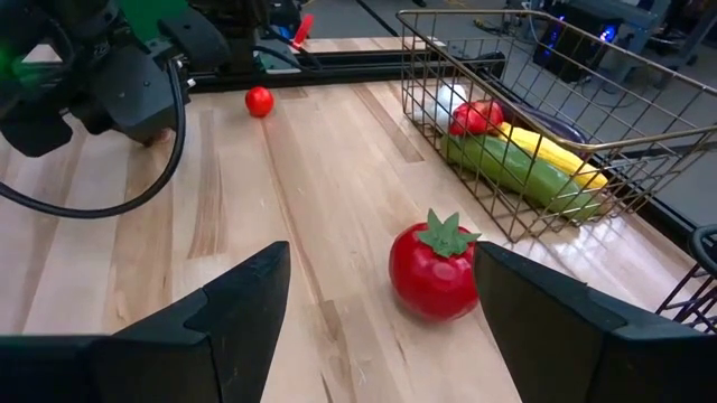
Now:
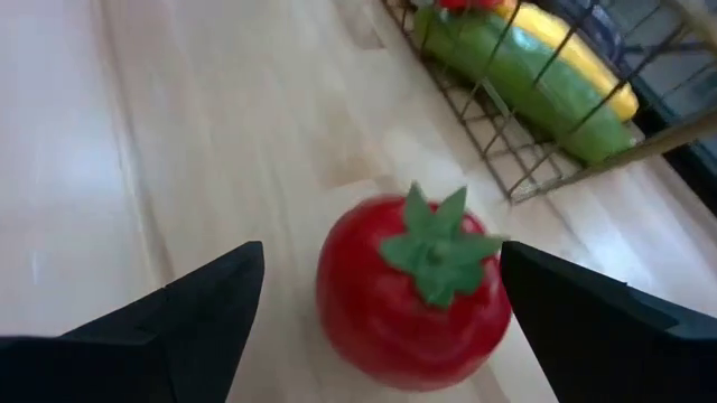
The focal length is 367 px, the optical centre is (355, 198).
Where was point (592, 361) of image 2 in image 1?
on the gripper
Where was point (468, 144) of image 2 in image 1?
[481, 211]
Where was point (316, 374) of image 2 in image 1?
[390, 323]
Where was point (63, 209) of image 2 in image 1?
[261, 243]
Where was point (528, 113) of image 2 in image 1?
[519, 189]
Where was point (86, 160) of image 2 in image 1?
[269, 222]
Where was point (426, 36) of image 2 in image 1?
[447, 150]
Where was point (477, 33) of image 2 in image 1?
[474, 144]
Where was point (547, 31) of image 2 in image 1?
[525, 140]
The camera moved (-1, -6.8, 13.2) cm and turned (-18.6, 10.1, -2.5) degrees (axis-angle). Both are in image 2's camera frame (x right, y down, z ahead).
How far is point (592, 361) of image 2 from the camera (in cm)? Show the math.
In image 1: it moves with the camera, so can't triangulate
Depth by eye ~ 7.6 cm
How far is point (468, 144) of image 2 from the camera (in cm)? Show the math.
In image 1: (481, 211)
Lens distortion: small
Without the rotation = (481, 211) rotated by (18.6, -10.1, 2.5) degrees = (417, 95)
Disparity in x = 417 - 468 = -51 px
Pixels from centre = 417 - 355 = 62 px
Depth = (focal length * move right - pixels from centre * move ahead) / disparity = (367 * (-1) - 62 * 13.2) / (-51) = (-367 - 818.4) / (-51) = -1185.4 / (-51) = 23.2 cm
